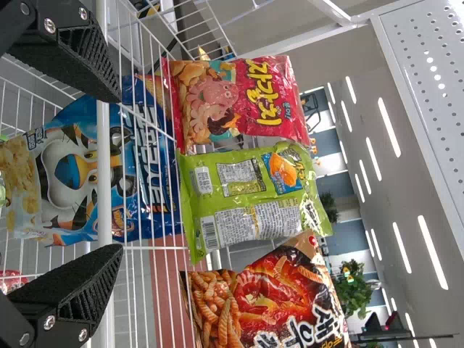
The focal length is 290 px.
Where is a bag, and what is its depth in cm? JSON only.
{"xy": [255, 193], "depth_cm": 41.4}
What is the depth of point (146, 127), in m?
0.451
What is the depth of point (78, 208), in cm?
41.9
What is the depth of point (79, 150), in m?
0.435
